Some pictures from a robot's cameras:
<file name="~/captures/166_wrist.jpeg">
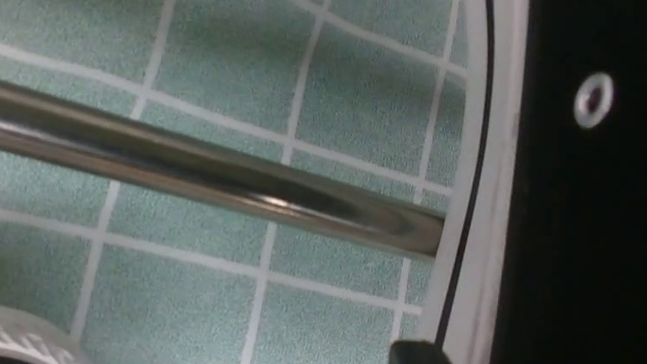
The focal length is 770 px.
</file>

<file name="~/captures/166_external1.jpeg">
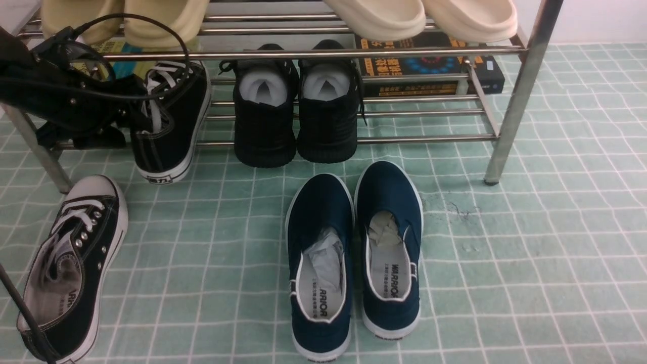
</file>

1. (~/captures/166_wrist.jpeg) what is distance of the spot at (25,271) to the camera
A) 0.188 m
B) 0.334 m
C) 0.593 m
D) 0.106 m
A) 0.188 m
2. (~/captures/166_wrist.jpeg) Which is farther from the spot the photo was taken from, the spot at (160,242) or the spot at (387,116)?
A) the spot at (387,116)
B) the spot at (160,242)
A) the spot at (387,116)
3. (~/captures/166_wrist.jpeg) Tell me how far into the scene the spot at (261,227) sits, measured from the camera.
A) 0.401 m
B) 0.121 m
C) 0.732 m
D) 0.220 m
D) 0.220 m
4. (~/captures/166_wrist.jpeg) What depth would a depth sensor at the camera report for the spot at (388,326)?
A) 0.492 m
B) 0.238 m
B) 0.238 m
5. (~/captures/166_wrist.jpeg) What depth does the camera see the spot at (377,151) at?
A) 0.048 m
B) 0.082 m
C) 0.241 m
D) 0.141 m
C) 0.241 m
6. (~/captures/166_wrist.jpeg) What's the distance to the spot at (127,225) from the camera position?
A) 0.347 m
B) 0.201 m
B) 0.201 m
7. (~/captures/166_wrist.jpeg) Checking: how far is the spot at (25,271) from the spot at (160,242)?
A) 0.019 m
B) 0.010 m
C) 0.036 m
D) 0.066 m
C) 0.036 m
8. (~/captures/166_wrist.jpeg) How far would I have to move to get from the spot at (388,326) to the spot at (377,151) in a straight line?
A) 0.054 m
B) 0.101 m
A) 0.054 m
